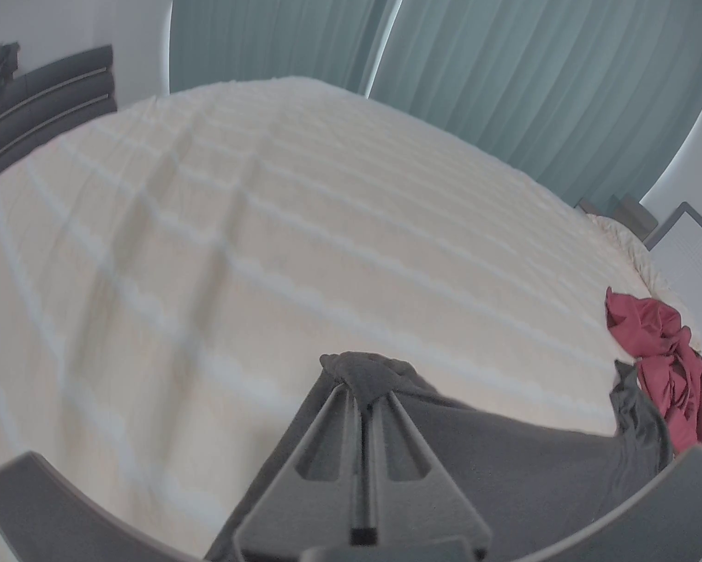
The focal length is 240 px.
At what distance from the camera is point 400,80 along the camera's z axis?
3.115 feet

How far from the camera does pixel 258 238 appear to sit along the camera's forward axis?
0.686 ft

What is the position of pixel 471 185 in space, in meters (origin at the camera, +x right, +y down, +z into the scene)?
(0.267, -0.210, 0.466)

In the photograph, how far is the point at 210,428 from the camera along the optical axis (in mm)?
115

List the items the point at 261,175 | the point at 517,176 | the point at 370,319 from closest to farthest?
1. the point at 370,319
2. the point at 261,175
3. the point at 517,176

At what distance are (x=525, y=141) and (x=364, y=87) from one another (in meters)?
0.903

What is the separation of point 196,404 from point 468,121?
1.419m

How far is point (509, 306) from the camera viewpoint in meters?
0.247

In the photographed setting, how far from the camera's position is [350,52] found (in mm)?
904

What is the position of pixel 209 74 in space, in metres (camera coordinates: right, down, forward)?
(-0.994, -1.392, 1.145)

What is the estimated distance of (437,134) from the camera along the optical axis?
0.720 m

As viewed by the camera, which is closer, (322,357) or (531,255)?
(322,357)

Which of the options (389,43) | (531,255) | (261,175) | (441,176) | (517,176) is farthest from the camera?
(389,43)

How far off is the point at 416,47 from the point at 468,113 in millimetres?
417

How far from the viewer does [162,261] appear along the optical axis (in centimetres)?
16.3

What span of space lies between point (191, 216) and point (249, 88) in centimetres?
60.6

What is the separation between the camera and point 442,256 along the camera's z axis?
0.269 metres

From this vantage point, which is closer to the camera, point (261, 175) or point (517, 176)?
point (261, 175)

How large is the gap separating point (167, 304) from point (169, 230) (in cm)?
7.8

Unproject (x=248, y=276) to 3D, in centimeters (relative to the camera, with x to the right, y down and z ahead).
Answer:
(-8.1, -0.3, 18.3)

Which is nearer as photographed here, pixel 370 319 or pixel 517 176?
pixel 370 319

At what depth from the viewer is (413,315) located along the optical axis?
20.4 centimetres

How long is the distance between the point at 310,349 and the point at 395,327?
0.070 meters
